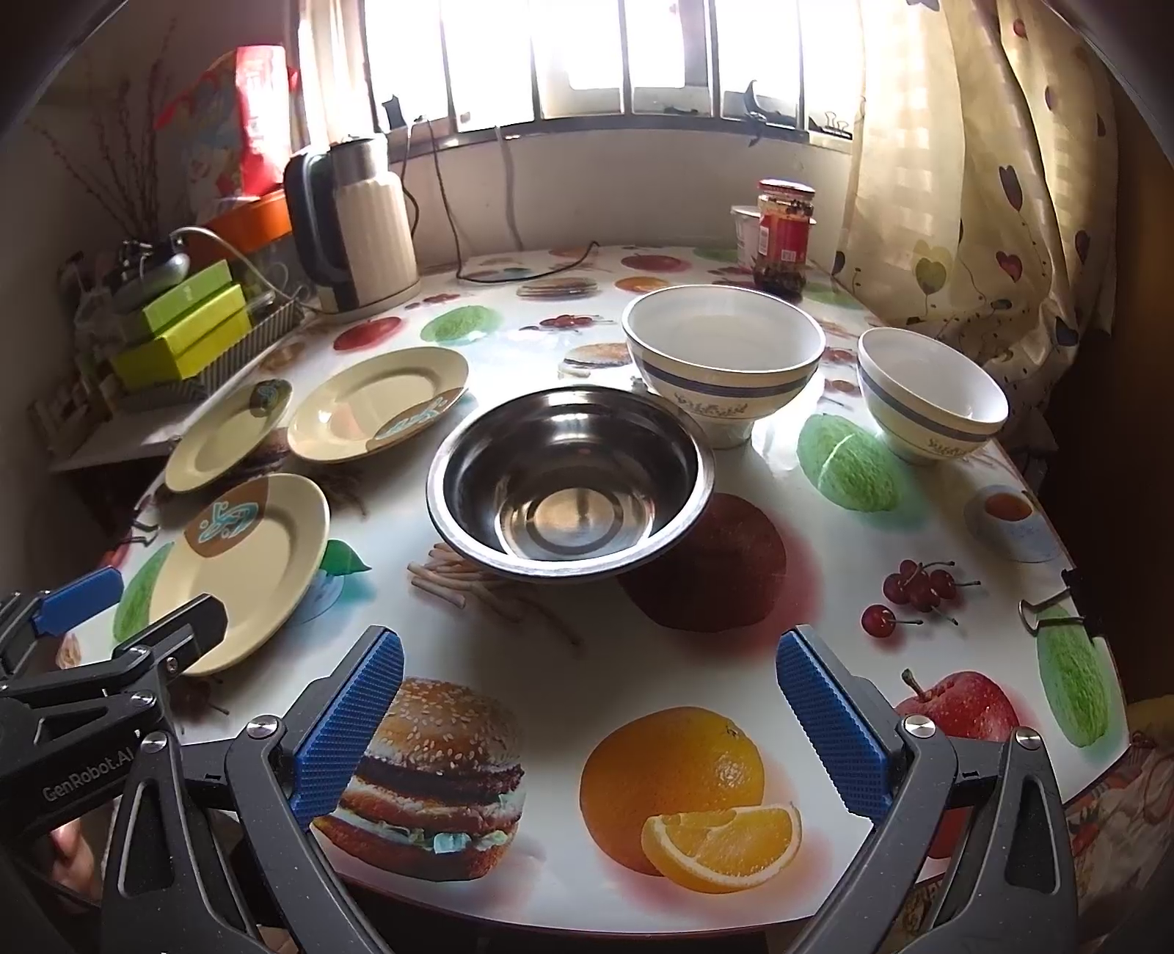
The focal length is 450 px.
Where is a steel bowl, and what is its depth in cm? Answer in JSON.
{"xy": [571, 481], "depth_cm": 23.8}
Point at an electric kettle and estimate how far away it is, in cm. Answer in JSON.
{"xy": [360, 221], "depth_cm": 41.0}
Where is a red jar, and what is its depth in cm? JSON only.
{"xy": [786, 235], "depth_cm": 39.9}
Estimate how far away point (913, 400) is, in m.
0.19
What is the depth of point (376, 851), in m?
0.11
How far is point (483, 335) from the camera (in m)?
0.40
